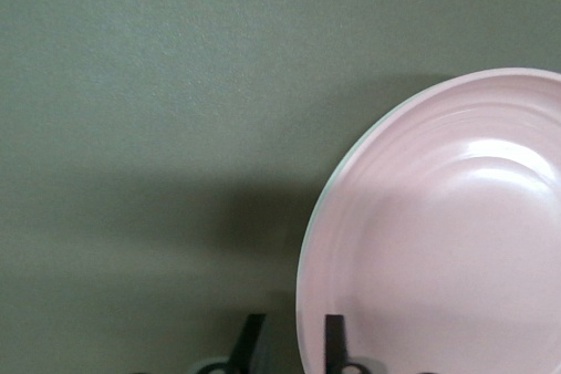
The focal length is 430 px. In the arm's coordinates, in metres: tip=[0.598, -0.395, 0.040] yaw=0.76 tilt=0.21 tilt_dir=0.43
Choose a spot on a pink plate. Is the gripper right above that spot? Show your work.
Pink plate: at (487, 242)
Spot straight below the gripper: (282, 293)
Gap right in the image ≈ 0.102 m
Gap up in the image ≈ 0.020 m
Image right, in the arm's axes = (cos(yaw), sin(yaw)) = (cos(0.76), sin(0.76)) = (0.725, 0.689)
Image up, in the arm's axes = (-sin(yaw), cos(yaw)) = (-0.689, 0.725)
Move = gap right × image right + gap up × image up = 0.102 × (0.725, 0.689) + 0.020 × (-0.689, 0.725) = (0.060, 0.085) m
Target = tip + move = (0.598, -0.395) + (0.060, 0.085) = (0.658, -0.310) m
Length of the move = √(0.060² + 0.085²) = 0.104 m
Lined up (within 0.02 m)? 0.104 ≥ 0.02, so no
